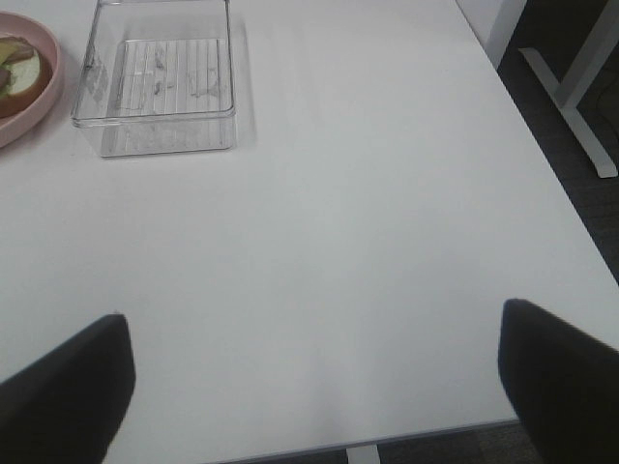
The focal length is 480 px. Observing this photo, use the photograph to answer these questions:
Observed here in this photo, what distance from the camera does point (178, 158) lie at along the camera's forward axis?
437 millimetres

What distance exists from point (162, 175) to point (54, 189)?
0.088 meters

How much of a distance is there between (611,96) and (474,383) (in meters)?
1.545

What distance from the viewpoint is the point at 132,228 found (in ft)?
1.287

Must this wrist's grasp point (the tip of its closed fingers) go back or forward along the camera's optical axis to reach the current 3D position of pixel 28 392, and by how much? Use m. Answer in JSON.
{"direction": "back", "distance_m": 0.038}

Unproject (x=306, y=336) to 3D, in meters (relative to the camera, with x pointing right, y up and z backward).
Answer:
(-0.002, -0.087, -0.345)

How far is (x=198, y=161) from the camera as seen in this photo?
1.428ft

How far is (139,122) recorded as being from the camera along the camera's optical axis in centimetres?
39.7

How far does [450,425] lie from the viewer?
1.035 ft

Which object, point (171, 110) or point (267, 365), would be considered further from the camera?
point (171, 110)

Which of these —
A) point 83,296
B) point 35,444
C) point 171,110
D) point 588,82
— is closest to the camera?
point 35,444

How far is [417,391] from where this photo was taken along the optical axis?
1.071 ft

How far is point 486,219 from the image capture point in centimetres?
40.9

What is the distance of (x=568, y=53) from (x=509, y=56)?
21.3 cm

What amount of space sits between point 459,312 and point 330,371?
0.351 feet

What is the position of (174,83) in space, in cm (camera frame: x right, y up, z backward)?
(-13.8, 13.4, -49.6)

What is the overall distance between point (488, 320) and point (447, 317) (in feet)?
0.100

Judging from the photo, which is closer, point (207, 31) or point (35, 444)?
point (35, 444)

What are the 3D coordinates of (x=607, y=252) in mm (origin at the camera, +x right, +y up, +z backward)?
(730, -92, -1197)

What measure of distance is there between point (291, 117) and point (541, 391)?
0.398m

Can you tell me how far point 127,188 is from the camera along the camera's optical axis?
416mm

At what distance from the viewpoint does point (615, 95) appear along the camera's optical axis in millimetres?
1536

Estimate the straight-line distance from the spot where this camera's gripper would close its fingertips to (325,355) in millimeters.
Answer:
228

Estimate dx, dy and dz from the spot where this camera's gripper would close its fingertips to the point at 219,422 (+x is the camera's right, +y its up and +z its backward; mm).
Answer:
(-58, -101, -191)

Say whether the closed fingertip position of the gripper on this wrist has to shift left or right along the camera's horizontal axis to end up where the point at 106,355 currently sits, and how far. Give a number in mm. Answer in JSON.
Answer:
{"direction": "left", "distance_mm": 44}

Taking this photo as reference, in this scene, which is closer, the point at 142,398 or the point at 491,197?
the point at 142,398

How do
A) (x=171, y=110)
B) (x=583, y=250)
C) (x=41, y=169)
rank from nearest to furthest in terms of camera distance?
1. (x=583, y=250)
2. (x=41, y=169)
3. (x=171, y=110)
